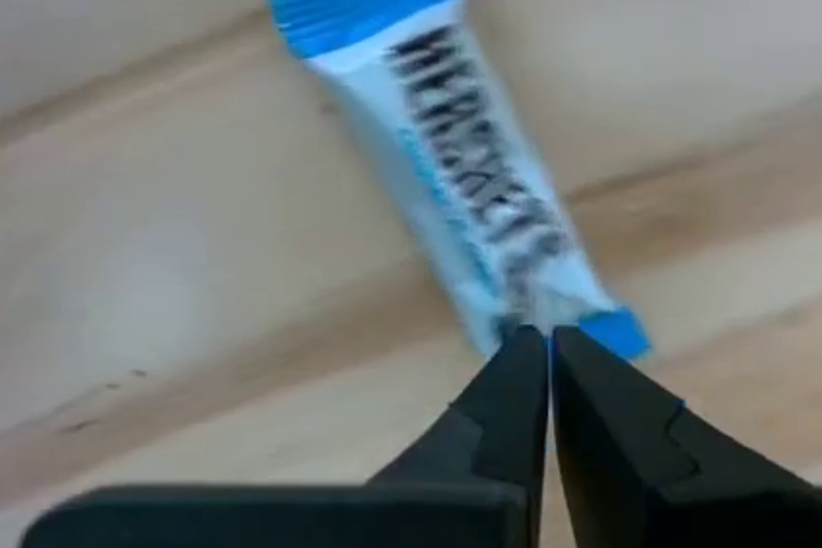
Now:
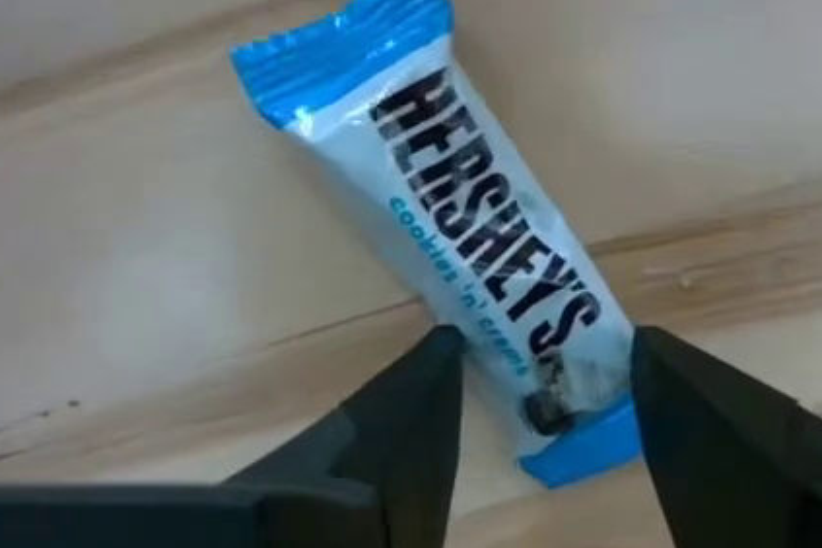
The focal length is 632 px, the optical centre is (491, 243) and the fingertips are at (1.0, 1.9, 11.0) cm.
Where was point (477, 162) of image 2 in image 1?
[474, 107]
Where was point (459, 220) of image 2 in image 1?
[454, 155]
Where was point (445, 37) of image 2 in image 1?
out of view
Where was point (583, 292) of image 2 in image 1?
[552, 229]
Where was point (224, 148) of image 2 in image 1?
[259, 126]
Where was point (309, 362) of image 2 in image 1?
[346, 312]
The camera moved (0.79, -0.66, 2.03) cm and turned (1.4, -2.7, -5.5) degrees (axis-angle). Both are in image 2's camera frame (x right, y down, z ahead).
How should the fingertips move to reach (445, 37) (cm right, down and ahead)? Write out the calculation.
Match in image 1: out of view, so can't triangulate
Depth by eye ≈ 9.0 cm
Right of the camera = (x - centre x) · depth / focal length = (445 - 491) · 9.0 / 632 = -0.7 cm
Down from the camera = (y - centre y) · depth / focal length = (37 - 243) · 9.0 / 632 = -2.9 cm
Offset = (right, down, depth) - fingertips = (-0.7, -2.9, 9.0) - (1.0, 1.9, 11.0) = (-1.7, -4.8, -2.0) cm
Between the fingers? no
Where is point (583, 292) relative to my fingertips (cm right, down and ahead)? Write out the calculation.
Match in image 1: (552, 229)
Lens distortion: small
Corrected for the turn = (552, 229) rotated by (-1.4, 2.7, 5.5) degrees = (582, 252)
Parallax in y = 252 - 292 = -40 px
Pixels from centre = 252 - 243 = 9 px
Depth = (focal length · move down - pixels from centre · move ahead) / parallax = (632 · (-0.66) - 9 · 2.03) / (-40) = (-417.12 - 18.27) / (-40) = -435.39 / (-40) = 10.9 cm
Right of the camera = (x - centre x) · depth / focal length = (583 - 491) · 10.9 / 632 = 1.6 cm
Down from the camera = (y - centre y) · depth / focal length = (292 - 243) · 10.9 / 632 = 0.8 cm
Offset = (right, down, depth) - fingertips = (1.6, 0.8, 10.9) - (1.0, 1.9, 11.0) = (0.6, -1.1, -0.1) cm
Between the fingers? maybe
